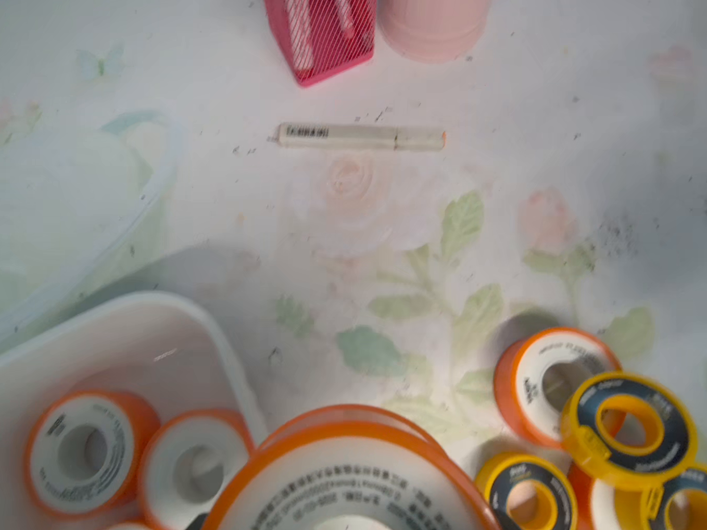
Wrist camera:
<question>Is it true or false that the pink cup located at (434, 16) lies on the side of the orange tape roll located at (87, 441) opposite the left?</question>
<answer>true</answer>
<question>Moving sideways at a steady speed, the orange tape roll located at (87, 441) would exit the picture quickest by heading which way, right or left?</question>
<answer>left</answer>
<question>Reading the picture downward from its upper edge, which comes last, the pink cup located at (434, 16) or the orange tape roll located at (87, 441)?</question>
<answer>the orange tape roll</answer>
